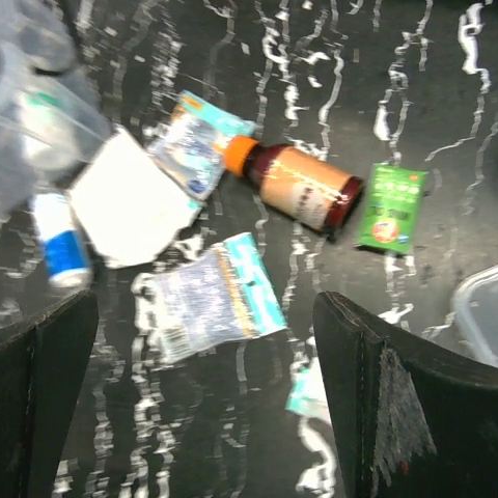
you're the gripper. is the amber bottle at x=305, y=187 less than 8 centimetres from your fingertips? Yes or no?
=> no
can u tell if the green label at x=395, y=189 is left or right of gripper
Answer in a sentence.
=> The green label at x=395, y=189 lies to the gripper's right.
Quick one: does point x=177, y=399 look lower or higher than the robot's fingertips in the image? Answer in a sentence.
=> In the image, point x=177, y=399 appears lower than the robot's fingertips.
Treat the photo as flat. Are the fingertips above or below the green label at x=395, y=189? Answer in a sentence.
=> The fingertips appear below the green label at x=395, y=189 in the photo.
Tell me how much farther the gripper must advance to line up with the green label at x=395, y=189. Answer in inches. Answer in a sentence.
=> The along-axis distance from the fingertips to the green label at x=395, y=189 works out to 4.8 inches.
